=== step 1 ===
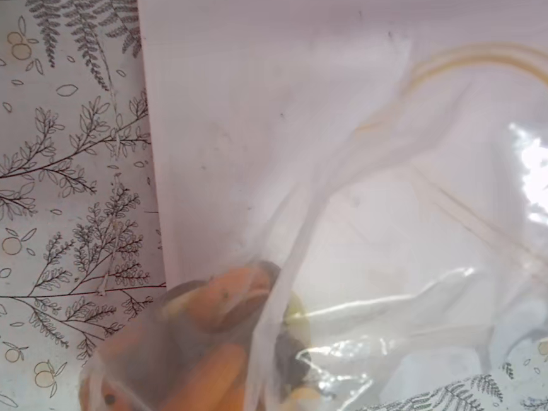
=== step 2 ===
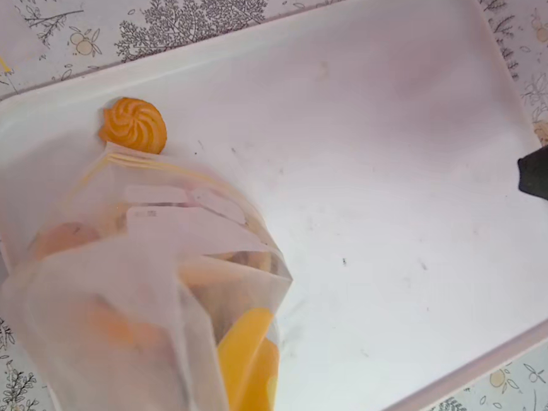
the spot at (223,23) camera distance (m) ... 0.32
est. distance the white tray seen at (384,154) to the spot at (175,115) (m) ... 0.15
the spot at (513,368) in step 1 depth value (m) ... 0.31
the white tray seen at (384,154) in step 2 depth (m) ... 0.32
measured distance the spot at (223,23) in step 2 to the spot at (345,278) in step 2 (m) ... 0.19
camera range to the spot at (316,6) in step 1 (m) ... 0.26
